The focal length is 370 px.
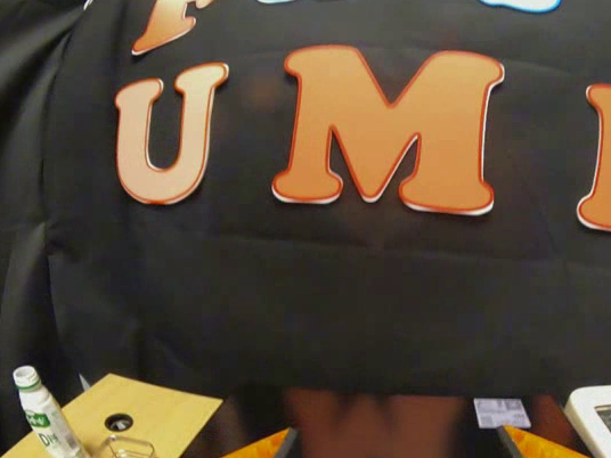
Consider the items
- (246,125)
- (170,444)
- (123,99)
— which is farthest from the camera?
(123,99)

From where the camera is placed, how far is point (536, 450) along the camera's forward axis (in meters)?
0.089

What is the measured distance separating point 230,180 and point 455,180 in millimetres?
349

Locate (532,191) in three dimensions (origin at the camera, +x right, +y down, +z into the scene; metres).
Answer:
(0.329, -0.075, 0.479)

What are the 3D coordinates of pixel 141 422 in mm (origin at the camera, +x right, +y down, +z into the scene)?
(-287, 329, 484)

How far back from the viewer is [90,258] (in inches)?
30.34

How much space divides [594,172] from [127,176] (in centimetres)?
83.2

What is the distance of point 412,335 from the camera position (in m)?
0.547

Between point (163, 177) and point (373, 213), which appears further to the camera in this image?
point (163, 177)

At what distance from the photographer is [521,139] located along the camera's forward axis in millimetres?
474

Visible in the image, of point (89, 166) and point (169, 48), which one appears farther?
point (89, 166)

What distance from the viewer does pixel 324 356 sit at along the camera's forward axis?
597 mm

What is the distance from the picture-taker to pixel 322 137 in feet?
1.792

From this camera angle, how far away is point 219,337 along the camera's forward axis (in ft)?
2.190

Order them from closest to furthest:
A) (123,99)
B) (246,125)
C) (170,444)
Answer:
(170,444), (246,125), (123,99)

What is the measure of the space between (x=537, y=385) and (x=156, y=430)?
64.3cm

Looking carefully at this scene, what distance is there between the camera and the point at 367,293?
0.561 metres

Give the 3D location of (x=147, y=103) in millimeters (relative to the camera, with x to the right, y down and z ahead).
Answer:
(-325, -291, 658)

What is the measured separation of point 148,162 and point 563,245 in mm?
739

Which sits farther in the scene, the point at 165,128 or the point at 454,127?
the point at 165,128

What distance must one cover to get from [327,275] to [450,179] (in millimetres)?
250

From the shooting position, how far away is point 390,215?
0.535m

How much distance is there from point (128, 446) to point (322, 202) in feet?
1.642
